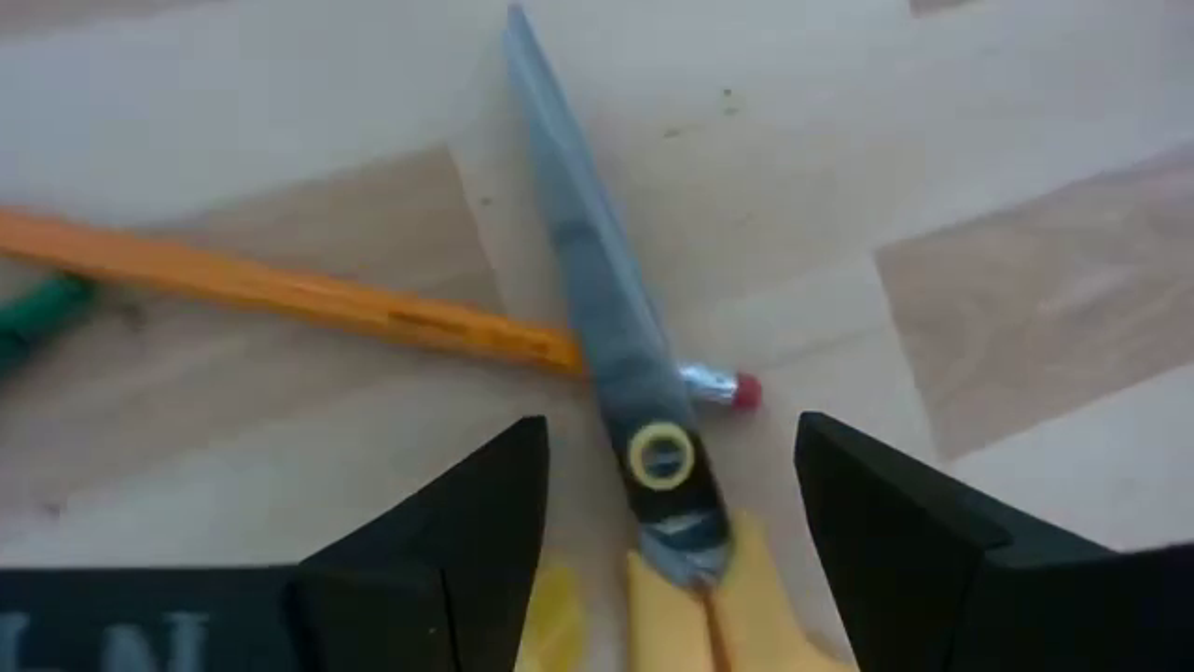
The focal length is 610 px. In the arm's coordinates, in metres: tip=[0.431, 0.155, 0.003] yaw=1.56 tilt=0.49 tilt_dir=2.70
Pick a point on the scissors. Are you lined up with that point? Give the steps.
Scissors: pixel (627, 402)
Going straight down, the gripper lands at: (655, 441)
Error right in the image ≈ -0.007 m
Error up in the image ≈ 0.007 m
Image right, in the arm's axes = (cos(yaw), sin(yaw)) = (cos(1.56), sin(1.56)) = (0.011, 1.000)
Image up, in the arm's axes = (-sin(yaw), cos(yaw)) = (-1.000, 0.011)
Move = error right × image right + error up × image up = -0.007 × (0.011, 1.000) + 0.007 × (-1.000, 0.011) = (-0.007, -0.007) m
Goal = tip + move = (0.431, 0.155) + (-0.007, -0.007) = (0.424, 0.148) m
Distance to move = √((-0.007)² + (-0.007)²) = 0.010 m
Lined up (within 0.02 m)? 0.010 < 0.02, so yes
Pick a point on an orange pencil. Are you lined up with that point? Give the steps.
Orange pencil: pixel (280, 290)
Going straight down, the gripper lands at: (655, 441)
Error right in the image ≈ -0.062 m
Error up in the image ≈ 0.025 m
Image right, in the arm's axes = (cos(yaw), sin(yaw)) = (cos(1.56), sin(1.56)) = (0.011, 1.000)
Image up, in the arm's axes = (-sin(yaw), cos(yaw)) = (-1.000, 0.011)
Move = error right × image right + error up × image up = -0.062 × (0.011, 1.000) + 0.025 × (-1.000, 0.011) = (-0.026, -0.062) m
Goal = tip + move = (0.431, 0.155) + (-0.026, -0.062) = (0.405, 0.093) m
Distance to move = √((-0.026)² + (-0.062)²) = 0.067 m
Lined up (within 0.02 m)? 0.067 ≥ 0.02, so no
